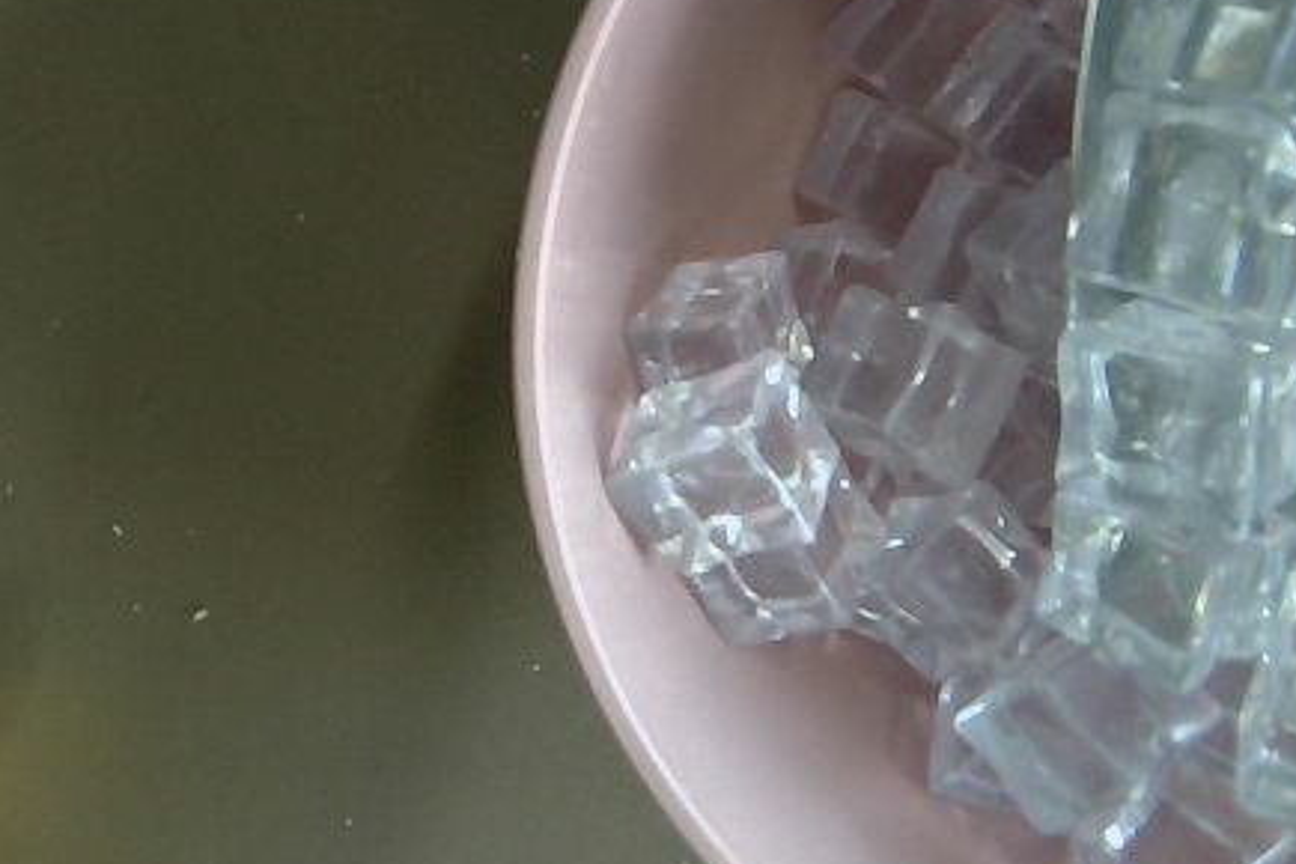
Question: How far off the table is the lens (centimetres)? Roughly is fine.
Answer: 26

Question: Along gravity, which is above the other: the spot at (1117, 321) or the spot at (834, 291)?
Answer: spot at (1117, 321)

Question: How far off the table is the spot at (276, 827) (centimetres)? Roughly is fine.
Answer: 0

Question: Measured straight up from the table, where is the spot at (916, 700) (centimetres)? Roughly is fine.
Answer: 4

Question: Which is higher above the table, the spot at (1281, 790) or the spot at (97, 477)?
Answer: spot at (1281, 790)

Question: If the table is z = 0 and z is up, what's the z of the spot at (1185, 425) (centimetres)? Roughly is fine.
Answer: 9

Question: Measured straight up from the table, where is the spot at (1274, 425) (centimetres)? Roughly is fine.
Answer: 9

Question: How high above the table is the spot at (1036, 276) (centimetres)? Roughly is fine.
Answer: 6

